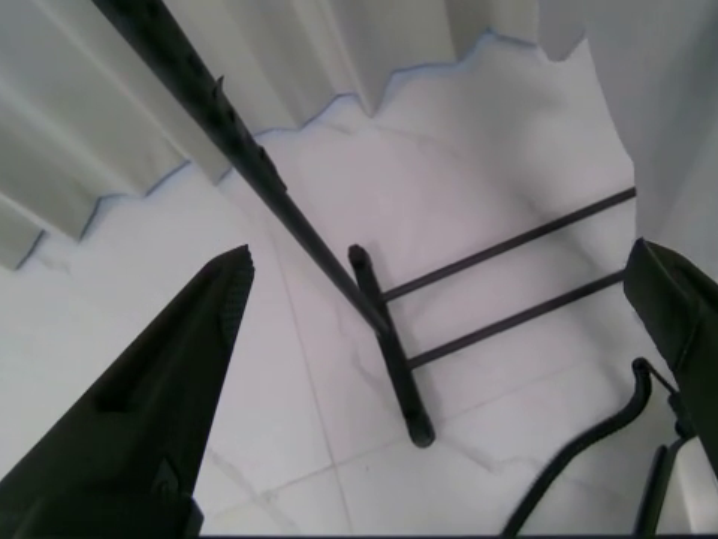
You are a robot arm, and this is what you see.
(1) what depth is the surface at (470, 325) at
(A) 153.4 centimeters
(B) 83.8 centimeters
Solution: B
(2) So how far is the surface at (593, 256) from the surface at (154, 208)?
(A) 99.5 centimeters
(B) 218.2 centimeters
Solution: A
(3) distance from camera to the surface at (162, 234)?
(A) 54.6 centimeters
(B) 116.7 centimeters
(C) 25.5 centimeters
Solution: B
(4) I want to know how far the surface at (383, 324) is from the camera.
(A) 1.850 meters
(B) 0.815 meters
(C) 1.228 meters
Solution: B
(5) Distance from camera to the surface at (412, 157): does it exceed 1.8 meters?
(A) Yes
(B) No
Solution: B
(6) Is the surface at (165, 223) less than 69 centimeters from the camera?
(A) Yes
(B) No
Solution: B
